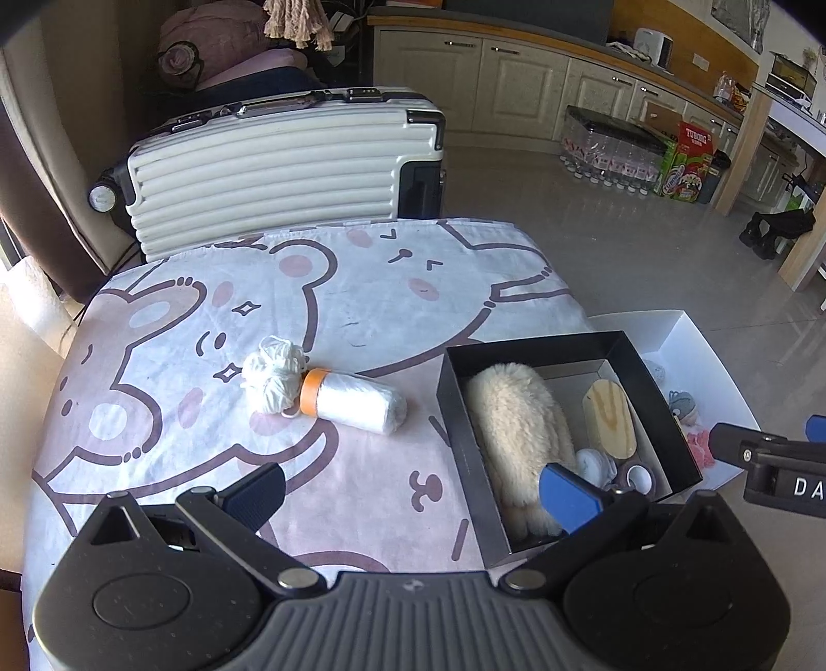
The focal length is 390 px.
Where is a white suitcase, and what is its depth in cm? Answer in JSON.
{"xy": [284, 165], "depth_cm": 44.9}
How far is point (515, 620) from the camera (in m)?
0.050
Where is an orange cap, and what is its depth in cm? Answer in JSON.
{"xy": [312, 392], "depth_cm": 32.5}
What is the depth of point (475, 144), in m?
1.243
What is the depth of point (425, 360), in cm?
40.0
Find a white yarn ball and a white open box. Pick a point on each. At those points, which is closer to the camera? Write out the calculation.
White yarn ball: at (271, 374), depth ≈ 33.4 cm
White open box: at (691, 331), depth ≈ 56.7 cm
Compare the depths: 33.4 < 56.7
Closer to the camera: white yarn ball
